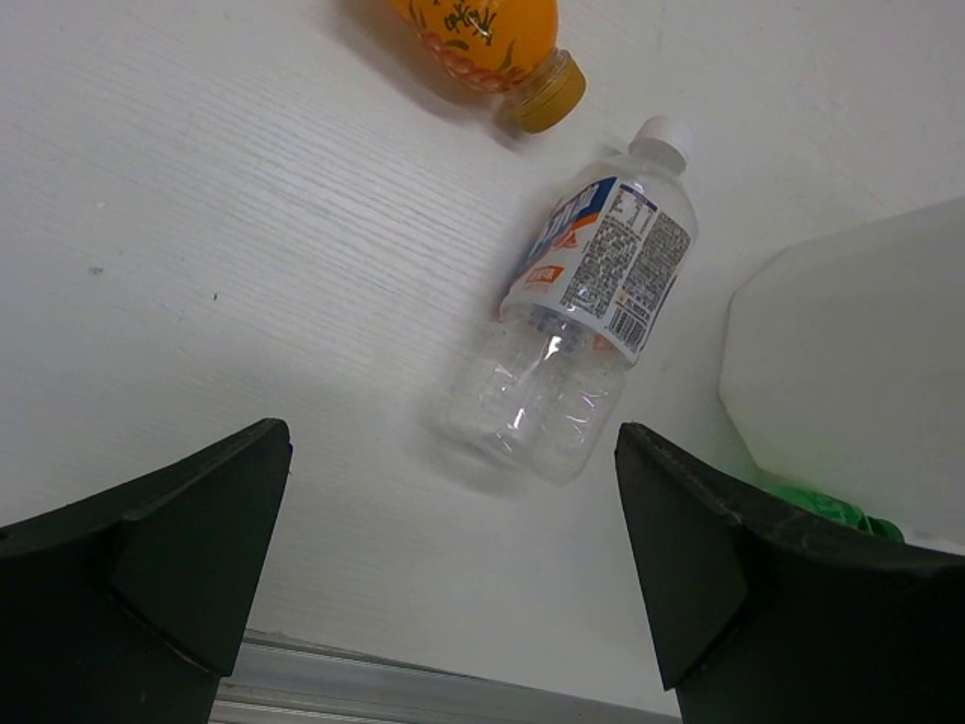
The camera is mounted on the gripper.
Input: How far forward must the end effector still travel before its fingertips draw even with the pale-labelled bottle, in centimeters? Return JSON.
Output: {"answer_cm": 10.2}
Input: Locate the orange bottle with one point. Return JSON.
Output: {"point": [483, 36]}
